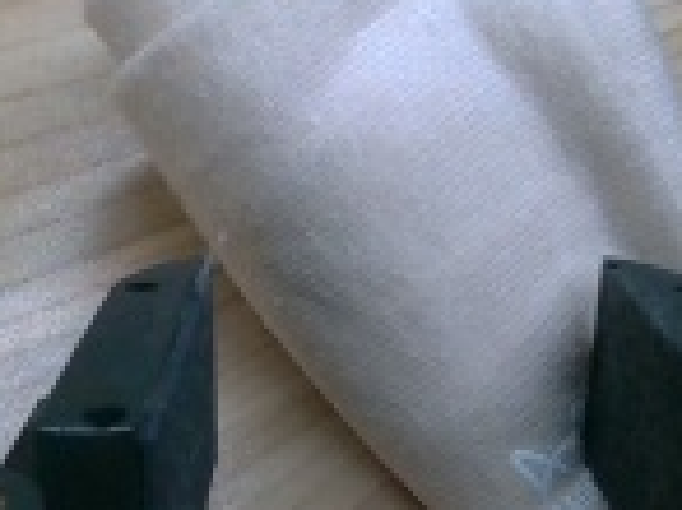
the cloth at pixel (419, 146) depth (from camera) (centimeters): 10.8
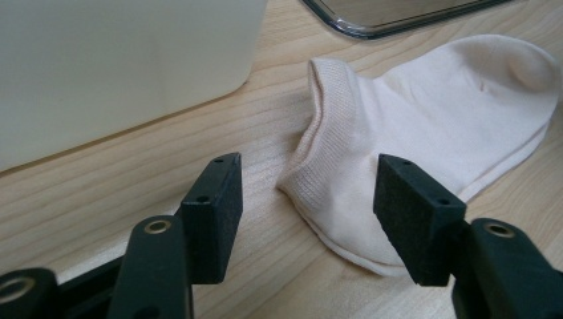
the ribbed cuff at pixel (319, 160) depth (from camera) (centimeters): 12.0
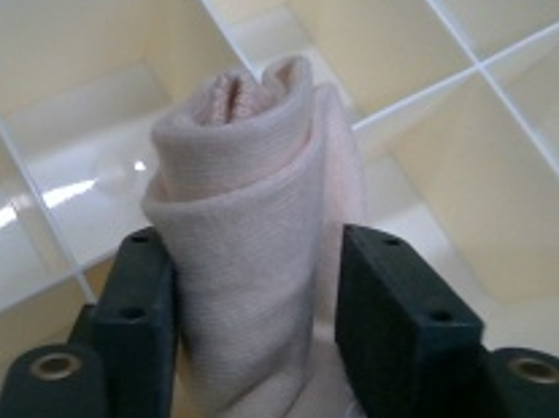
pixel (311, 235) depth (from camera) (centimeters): 9.4
